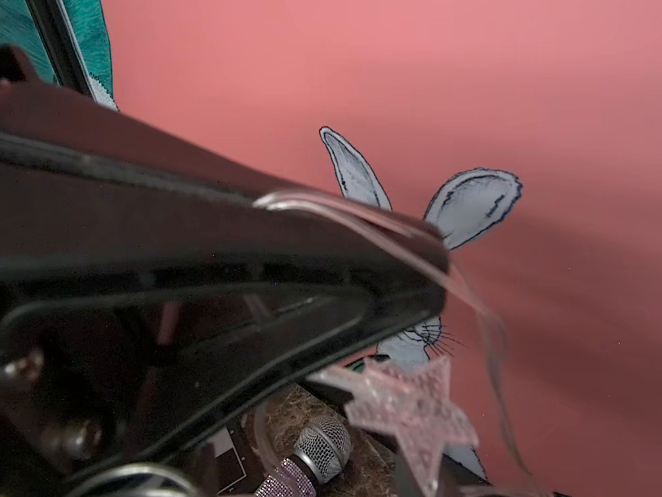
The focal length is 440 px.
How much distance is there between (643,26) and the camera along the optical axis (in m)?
0.217

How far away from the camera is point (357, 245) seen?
0.069 metres

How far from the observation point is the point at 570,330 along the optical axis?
32.1 cm

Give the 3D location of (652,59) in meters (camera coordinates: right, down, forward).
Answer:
(0.154, -0.086, 0.221)

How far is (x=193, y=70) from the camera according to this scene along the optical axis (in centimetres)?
45.4

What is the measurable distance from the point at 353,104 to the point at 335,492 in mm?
331

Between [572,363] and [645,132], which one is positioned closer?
[645,132]

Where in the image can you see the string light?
(415, 415)

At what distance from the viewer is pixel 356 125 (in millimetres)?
353

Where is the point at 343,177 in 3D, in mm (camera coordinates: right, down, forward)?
(10, -59, 390)

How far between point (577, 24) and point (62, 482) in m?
0.275

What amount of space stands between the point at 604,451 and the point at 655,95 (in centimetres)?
24.4

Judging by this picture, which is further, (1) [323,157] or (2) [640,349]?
(1) [323,157]

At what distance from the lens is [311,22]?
1.093ft

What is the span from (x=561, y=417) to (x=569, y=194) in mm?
175

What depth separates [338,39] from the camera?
325 mm

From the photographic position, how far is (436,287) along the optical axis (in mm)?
76

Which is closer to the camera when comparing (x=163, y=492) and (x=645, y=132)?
(x=163, y=492)
